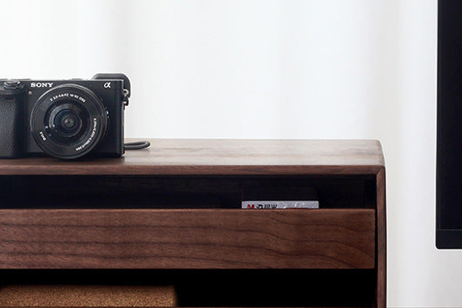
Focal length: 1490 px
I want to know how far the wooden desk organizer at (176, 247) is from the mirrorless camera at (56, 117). 0.15 m
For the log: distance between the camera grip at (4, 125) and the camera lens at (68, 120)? 0.06 m
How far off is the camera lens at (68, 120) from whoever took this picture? 1.27 m
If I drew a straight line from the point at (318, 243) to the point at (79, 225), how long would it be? 0.20 m
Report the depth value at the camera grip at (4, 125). 1.27 m
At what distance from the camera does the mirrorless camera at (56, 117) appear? 1.27 m
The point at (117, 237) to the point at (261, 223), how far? 0.12 m
